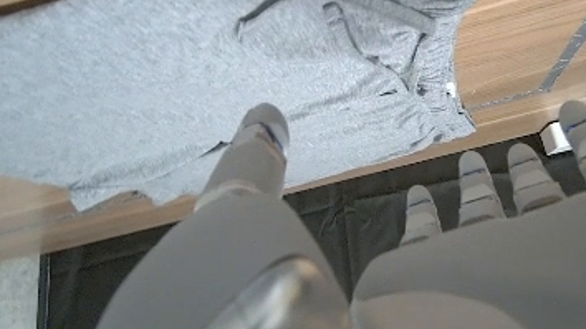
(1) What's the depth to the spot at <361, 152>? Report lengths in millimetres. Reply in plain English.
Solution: The z-distance from the camera to the spot at <361, 152> is 555 millimetres.
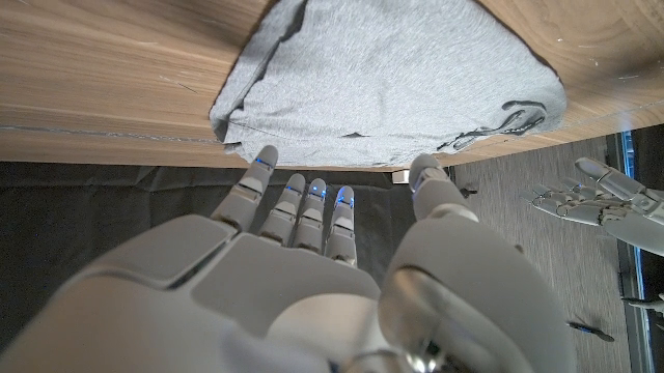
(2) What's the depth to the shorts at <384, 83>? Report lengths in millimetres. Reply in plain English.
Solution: The z-distance from the camera to the shorts at <384, 83> is 248 millimetres.
